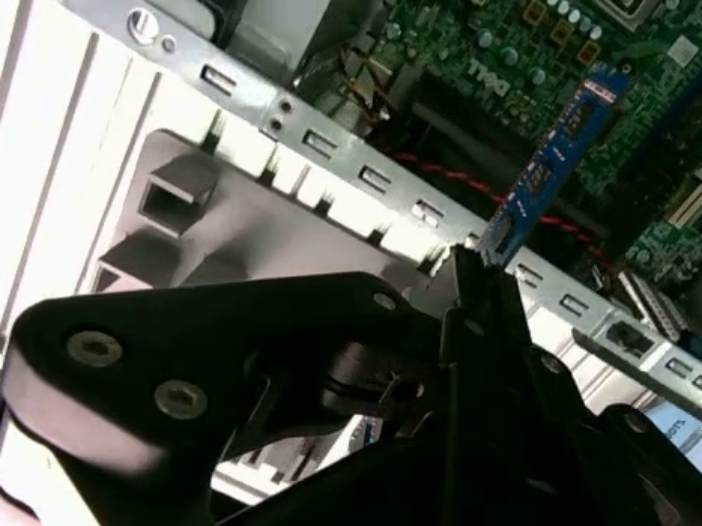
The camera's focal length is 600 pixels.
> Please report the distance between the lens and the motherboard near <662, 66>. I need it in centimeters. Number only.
32.8
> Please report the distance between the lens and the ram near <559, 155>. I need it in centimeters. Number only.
15.1
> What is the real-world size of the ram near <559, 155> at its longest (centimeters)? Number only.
5.6
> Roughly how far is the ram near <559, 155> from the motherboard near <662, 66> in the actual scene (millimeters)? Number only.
224
